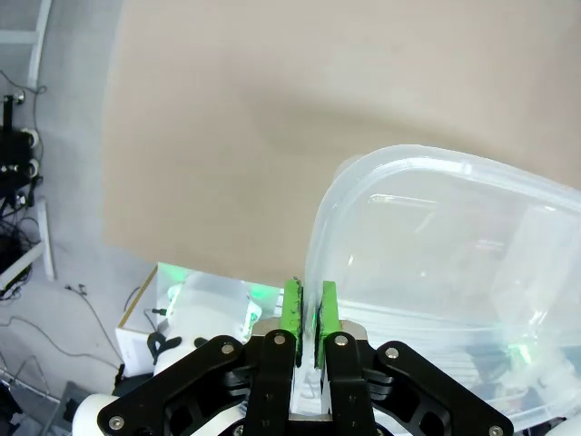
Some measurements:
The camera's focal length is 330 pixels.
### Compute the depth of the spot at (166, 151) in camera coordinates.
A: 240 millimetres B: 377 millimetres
B

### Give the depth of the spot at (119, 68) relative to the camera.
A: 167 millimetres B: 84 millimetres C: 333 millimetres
C

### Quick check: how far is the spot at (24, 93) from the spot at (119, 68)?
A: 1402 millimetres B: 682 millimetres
A

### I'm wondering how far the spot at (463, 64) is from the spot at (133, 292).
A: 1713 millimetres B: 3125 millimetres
A

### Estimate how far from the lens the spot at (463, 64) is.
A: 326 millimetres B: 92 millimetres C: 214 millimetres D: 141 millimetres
A

